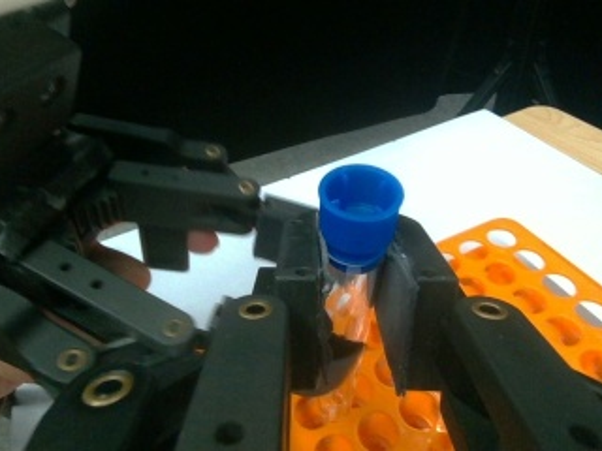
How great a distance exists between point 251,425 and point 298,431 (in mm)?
163

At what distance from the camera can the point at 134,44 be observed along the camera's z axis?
952 millimetres

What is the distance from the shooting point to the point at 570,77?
124.7cm

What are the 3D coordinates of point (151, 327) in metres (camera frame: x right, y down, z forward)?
(-0.036, 0.025, 0.100)

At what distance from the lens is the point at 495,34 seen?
131.6 centimetres

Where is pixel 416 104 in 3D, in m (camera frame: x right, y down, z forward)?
(0.403, -0.422, 1.412)

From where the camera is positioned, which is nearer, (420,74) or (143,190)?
(143,190)

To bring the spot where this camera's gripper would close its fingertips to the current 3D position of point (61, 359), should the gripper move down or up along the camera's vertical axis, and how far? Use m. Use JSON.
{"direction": "down", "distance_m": 0.025}

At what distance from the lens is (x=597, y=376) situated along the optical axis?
200mm

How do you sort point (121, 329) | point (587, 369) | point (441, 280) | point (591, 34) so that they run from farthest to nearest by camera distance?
point (591, 34), point (587, 369), point (121, 329), point (441, 280)

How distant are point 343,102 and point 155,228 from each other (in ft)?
3.93

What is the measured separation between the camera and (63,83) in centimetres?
13.3

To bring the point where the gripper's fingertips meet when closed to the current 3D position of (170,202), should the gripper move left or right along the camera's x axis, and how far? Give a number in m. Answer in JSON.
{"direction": "left", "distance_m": 0.057}

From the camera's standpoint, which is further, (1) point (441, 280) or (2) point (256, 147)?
(2) point (256, 147)

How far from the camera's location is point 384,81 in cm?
130.4

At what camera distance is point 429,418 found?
188 millimetres

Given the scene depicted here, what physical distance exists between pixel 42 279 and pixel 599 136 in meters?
0.53

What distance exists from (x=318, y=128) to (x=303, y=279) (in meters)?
1.29

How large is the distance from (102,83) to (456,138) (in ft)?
2.85

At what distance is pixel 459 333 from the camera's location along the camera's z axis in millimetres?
64

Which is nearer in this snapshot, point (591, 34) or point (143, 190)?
point (143, 190)

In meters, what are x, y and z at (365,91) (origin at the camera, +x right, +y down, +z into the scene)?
(0.208, -0.430, 1.300)

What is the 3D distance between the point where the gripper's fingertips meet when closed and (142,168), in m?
0.08

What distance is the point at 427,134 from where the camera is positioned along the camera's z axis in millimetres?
448

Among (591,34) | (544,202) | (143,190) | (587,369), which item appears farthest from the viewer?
(591,34)

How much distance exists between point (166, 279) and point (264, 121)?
3.122ft

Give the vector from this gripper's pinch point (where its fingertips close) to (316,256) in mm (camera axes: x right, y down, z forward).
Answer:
(-8, -1, -39)
